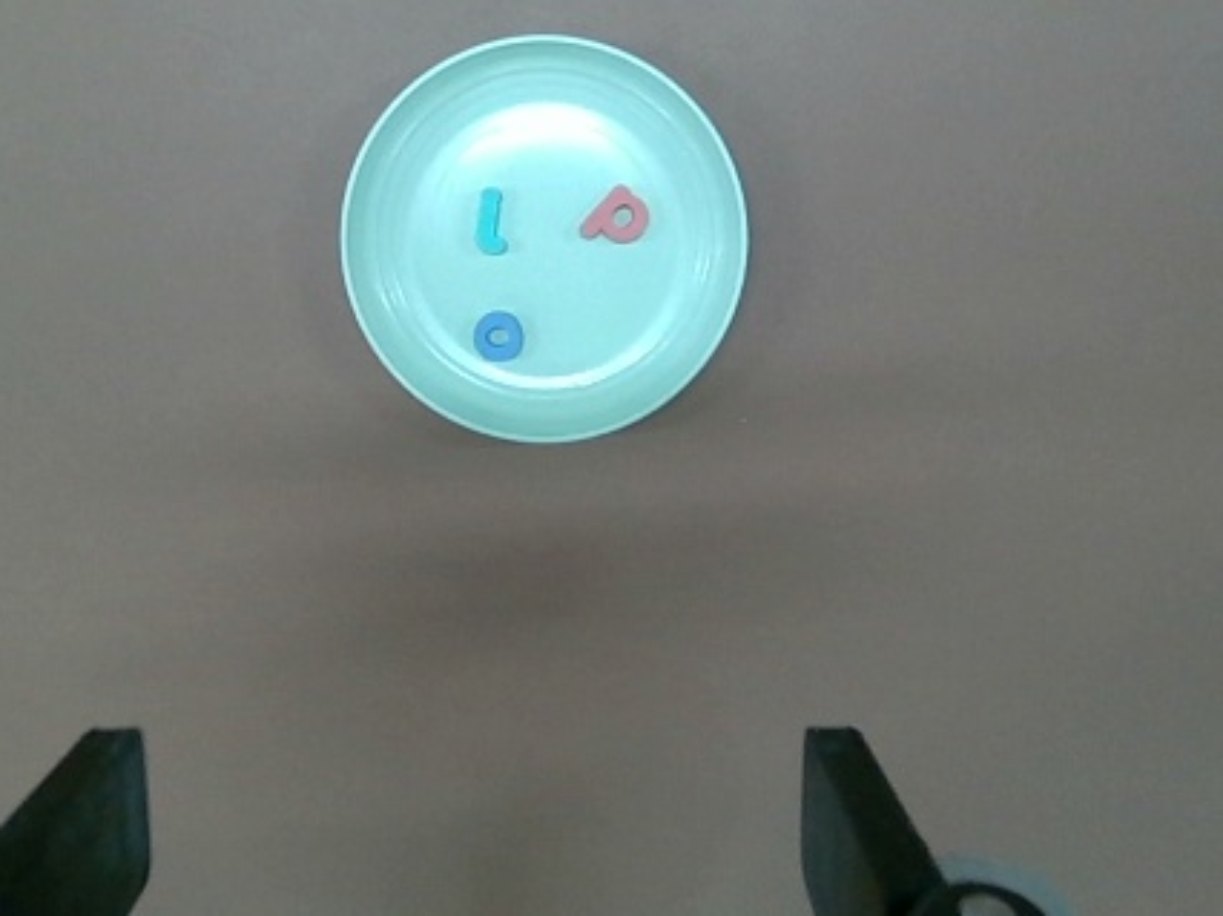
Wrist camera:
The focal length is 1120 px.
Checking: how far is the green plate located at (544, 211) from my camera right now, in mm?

Roughly 558 mm from the viewpoint.

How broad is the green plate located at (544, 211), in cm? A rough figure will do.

About 20 cm.

